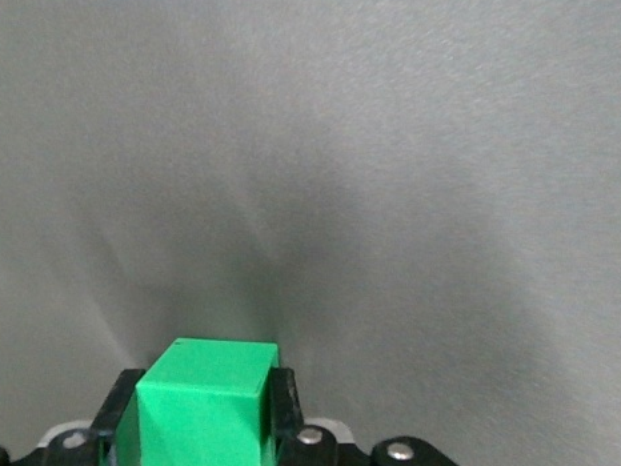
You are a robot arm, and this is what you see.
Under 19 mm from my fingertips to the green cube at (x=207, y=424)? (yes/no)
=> no
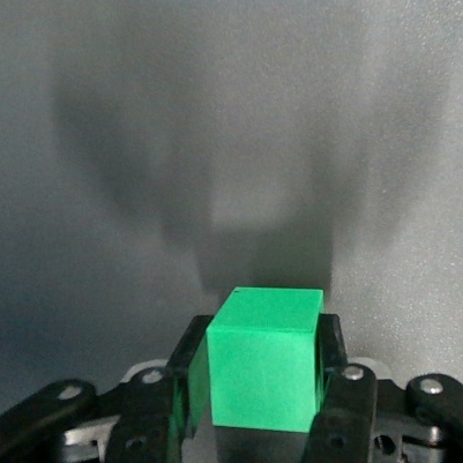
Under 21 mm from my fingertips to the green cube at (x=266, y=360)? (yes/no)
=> no
